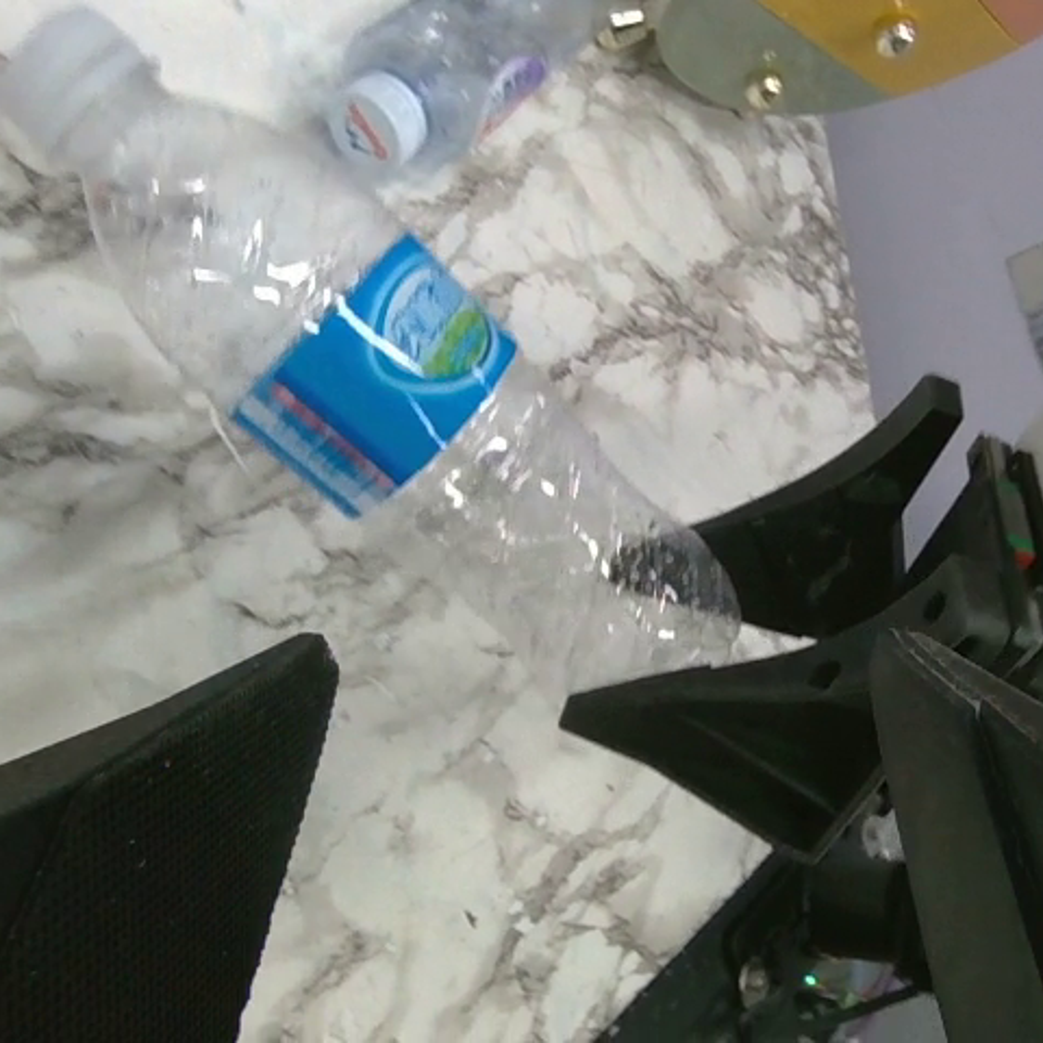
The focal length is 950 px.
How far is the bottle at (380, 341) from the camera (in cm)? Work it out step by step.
Physical size ≈ 5.9 cm
Edges: (271, 450), (448, 274)
Size in pixels = √((448 - 271)² + (450 - 274)²) = 250 px
Distance = focal length × physical size / size in pixels = 950 × 5.9 / 250 = 22.4 cm
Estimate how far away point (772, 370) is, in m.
0.641
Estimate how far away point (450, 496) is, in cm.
22.8
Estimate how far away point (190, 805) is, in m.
0.102
